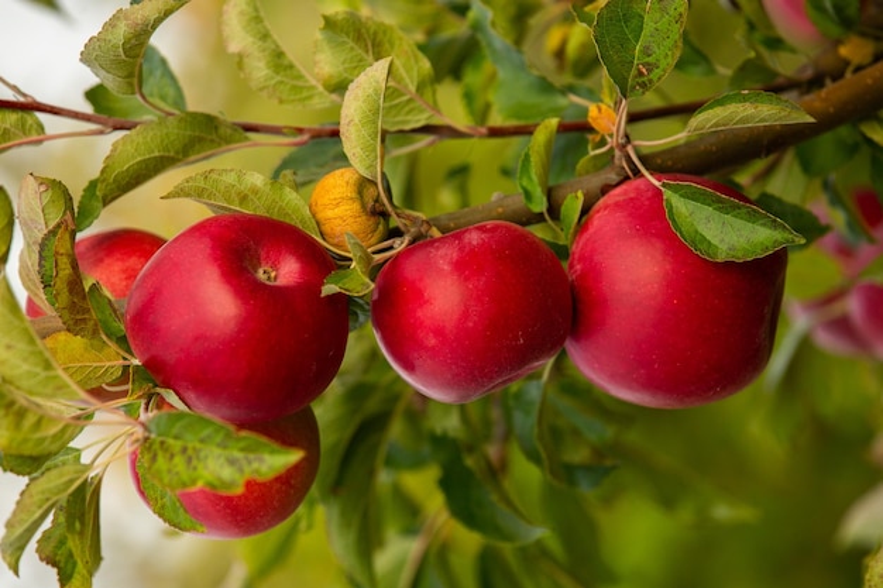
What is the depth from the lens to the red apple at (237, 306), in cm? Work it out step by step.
Edge pixels: (123, 319), (349, 319)
True size across the line of sight ~ 6.8 cm
Size in pixels = 349 - 123 = 226 px
Focal length ~ 3450 px
Depth = focal length * true size / size in pixels = 3450 * 6.8 / 226 = 103.8 cm
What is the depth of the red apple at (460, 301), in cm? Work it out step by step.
Edge pixels: (370, 311), (573, 311)
True size across the line of sight ~ 6.3 cm
Size in pixels = 573 - 370 = 203 px
Depth = focal length * true size / size in pixels = 3450 * 6.3 / 203 = 107.1 cm
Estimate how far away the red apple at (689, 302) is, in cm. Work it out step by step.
Edge pixels: (646, 178), (646, 407)
True size across the line of sight ~ 7.1 cm
Size in pixels = 407 - 178 = 229 px
Depth = focal length * true size / size in pixels = 3450 * 7.1 / 229 = 107.0 cm
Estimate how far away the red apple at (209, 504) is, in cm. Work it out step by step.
Edge pixels: (135, 488), (319, 443)
True size across the line of sight ~ 6.0 cm
Size in pixels = sqrt((319 - 135)**2 + (488 - 443)**2) = 189 px
Depth = focal length * true size / size in pixels = 3450 * 6.0 / 189 = 109.5 cm
